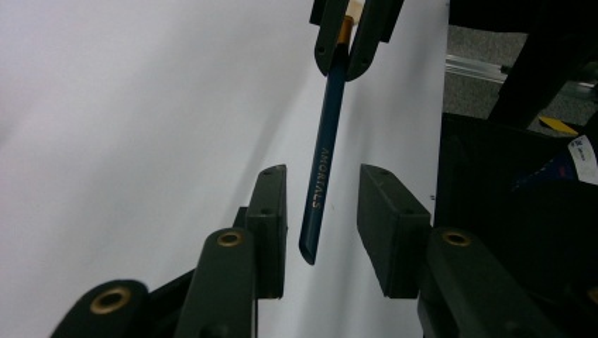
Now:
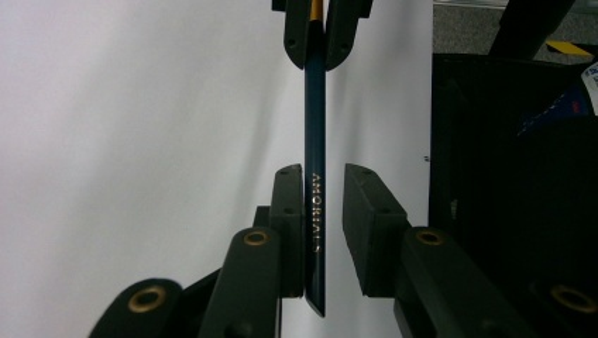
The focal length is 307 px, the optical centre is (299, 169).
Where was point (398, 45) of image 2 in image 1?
[410, 91]
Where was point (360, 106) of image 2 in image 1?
[372, 137]
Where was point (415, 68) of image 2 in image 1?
[423, 112]
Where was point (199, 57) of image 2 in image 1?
[233, 74]
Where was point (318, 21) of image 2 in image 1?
moved
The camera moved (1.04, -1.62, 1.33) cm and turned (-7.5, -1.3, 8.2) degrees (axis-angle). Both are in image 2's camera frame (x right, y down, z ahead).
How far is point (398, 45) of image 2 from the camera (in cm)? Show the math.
Match in image 1: (410, 91)
Lens distortion: small
With the camera's turn undone = (410, 91) rotated by (7.5, 1.3, -8.2) degrees = (407, 29)
Shift in y = 29 - 45 = -16 px
Pixels from centre = 29 - 169 = -140 px
Depth = (focal length · move down - pixels from centre · move ahead) / shift = (307 · (-1.62) - (-140) · 1.33) / (-16) = (-497.34 - (-186.2)) / (-16) = -311.14 / (-16) = 19.4 cm
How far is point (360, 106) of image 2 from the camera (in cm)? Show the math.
Match in image 1: (372, 137)
Lens distortion: small
With the camera's turn undone = (372, 137) rotated by (7.5, 1.3, -8.2) degrees = (373, 84)
Shift in y = 84 - 106 = -22 px
Pixels from centre = 84 - 169 = -85 px
Depth = (focal length · move down - pixels from centre · move ahead) / shift = (307 · (-1.62) - (-85) · 1.33) / (-22) = (-497.34 - (-113.05)) / (-22) = -384.29 / (-22) = 17.5 cm
